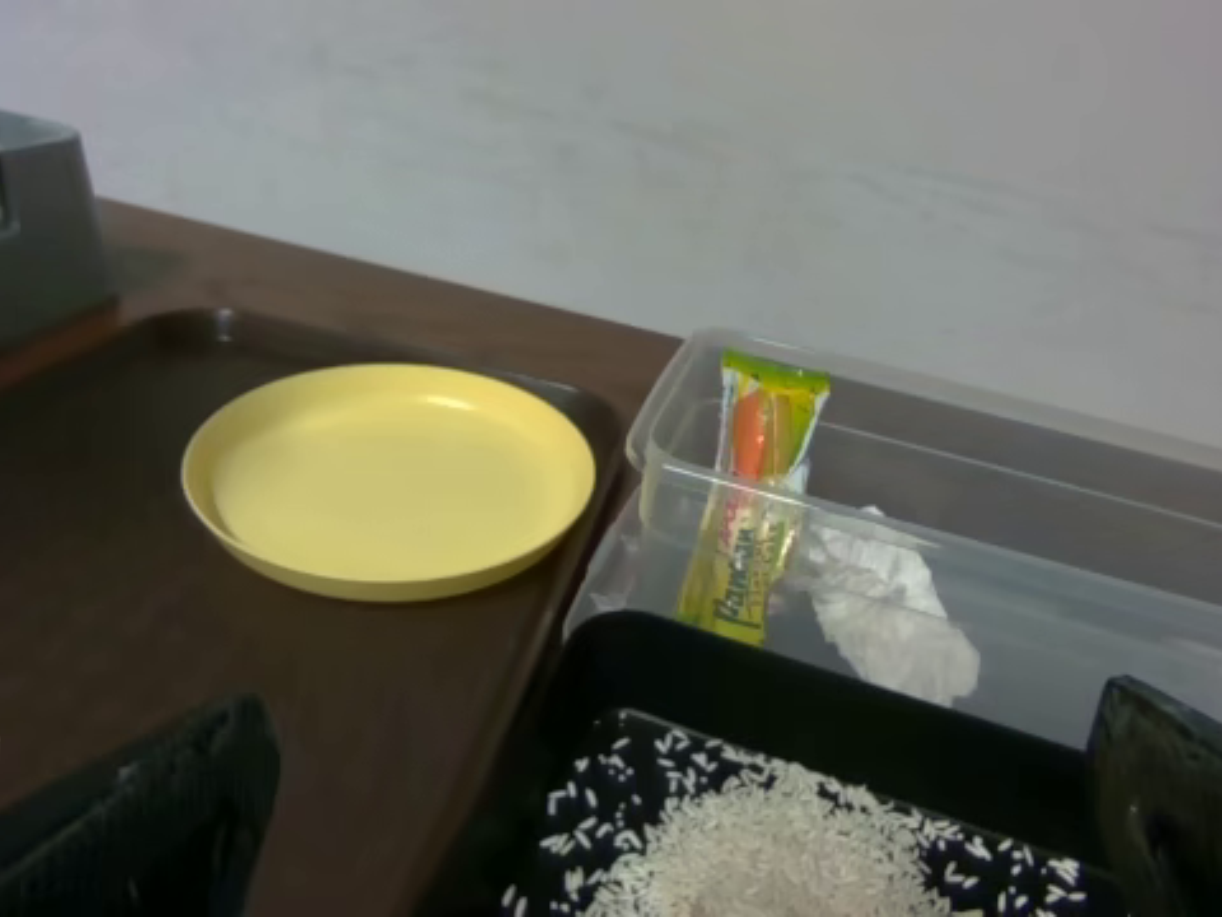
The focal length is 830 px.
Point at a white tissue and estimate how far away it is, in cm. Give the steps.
Position in the image: (907, 648)
Edges: (833, 642), (932, 585)
Size in the image = sqrt((932 - 833)**2 + (642 - 585)**2) = 114 px
True size ~ 4.5 cm
Distance = focal length * true size / size in the image = 830 * 4.5 / 114 = 32.8 cm
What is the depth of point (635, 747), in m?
0.291
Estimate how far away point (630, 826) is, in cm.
26.4
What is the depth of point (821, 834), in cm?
27.3
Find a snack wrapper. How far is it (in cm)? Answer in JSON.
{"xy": [777, 393], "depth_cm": 35.0}
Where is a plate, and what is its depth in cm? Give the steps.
Position in the image: (393, 480)
Edges: (184, 482), (594, 482)
Size in the image = 594 - 184 = 410 px
True size ~ 18.0 cm
Distance = focal length * true size / size in the image = 830 * 18.0 / 410 = 36.4 cm
